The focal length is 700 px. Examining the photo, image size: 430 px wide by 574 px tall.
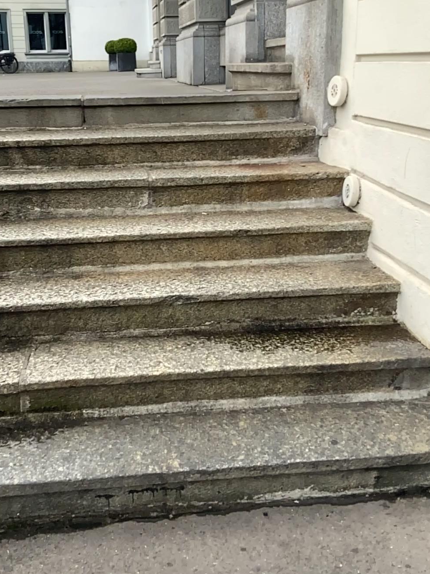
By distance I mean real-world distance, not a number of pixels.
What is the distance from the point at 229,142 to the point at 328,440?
1.88 meters

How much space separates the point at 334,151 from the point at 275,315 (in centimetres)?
124

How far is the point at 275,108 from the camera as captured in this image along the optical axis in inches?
160

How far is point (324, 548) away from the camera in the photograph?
6.93ft

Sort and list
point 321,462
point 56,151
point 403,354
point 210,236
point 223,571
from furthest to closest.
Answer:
point 56,151 > point 210,236 > point 403,354 > point 321,462 > point 223,571

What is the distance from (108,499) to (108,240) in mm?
1216

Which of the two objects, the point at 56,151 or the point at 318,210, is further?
the point at 56,151

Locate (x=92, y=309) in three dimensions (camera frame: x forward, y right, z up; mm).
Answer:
(2772, -489, -88)

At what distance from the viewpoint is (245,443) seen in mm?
2358

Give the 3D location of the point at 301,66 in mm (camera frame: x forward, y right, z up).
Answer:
(3933, 499, 1260)

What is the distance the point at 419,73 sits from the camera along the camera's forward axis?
261cm

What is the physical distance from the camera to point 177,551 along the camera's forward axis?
210 cm

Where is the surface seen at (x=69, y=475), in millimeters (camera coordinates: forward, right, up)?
(2200, -454, -587)

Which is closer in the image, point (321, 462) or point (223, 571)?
point (223, 571)

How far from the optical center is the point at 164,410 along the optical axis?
2.51 m

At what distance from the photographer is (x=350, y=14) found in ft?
10.6

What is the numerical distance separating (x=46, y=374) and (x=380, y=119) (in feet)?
5.72

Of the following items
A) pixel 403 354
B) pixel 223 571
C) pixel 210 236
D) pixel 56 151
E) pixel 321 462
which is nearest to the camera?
pixel 223 571

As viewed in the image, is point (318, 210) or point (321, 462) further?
point (318, 210)

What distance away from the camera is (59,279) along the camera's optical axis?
2834 mm

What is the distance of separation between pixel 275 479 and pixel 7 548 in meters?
0.85

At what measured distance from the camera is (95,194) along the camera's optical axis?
3256 mm

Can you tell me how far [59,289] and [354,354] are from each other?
117 cm
